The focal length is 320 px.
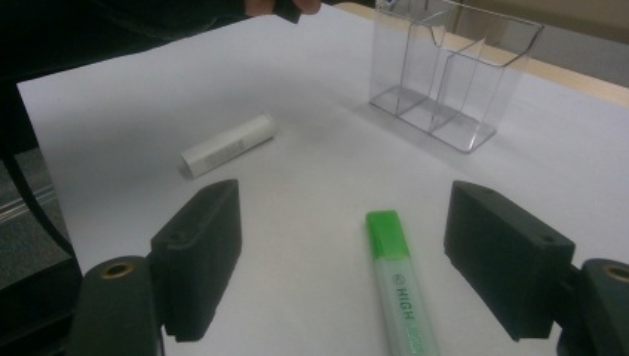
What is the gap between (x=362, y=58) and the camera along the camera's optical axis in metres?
0.445

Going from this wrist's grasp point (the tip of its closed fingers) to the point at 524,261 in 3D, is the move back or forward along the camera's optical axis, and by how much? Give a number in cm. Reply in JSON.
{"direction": "back", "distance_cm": 4.3}

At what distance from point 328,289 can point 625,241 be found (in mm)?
216

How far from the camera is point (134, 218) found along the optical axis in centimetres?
25.7

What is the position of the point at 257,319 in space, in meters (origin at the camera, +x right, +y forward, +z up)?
(-0.035, 0.198, -0.087)

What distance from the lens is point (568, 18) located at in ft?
4.300

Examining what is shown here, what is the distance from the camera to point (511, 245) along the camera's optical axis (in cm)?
7.3

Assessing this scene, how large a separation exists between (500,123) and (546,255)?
31.1 cm

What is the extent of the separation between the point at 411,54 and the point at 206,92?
24.1 centimetres

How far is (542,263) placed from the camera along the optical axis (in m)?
0.066

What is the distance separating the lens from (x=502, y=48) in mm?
279

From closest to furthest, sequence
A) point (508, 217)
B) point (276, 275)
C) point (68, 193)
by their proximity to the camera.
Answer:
1. point (508, 217)
2. point (276, 275)
3. point (68, 193)

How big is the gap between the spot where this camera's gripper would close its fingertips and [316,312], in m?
0.116

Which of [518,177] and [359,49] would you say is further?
[359,49]

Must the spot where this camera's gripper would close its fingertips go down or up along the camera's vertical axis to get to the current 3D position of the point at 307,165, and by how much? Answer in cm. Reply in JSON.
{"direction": "up", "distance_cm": 2.1}

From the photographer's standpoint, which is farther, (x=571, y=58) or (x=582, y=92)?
(x=571, y=58)

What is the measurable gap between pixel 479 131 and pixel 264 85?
0.250 metres

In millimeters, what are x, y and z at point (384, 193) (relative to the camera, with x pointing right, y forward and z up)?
(60, 268, -12)

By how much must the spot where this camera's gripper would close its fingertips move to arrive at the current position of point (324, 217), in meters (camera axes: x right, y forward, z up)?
(-0.001, 0.140, -0.021)

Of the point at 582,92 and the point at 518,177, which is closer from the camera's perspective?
the point at 518,177

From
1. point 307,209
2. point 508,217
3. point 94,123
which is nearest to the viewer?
point 508,217

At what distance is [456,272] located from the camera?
0.709 feet

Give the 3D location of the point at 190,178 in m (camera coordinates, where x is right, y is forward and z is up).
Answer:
(-0.110, 0.288, 0.001)

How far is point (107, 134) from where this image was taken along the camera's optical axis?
0.338m

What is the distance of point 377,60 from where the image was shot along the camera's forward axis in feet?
1.061

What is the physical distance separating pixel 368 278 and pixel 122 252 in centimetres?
17.9

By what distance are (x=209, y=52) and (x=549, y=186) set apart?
448mm
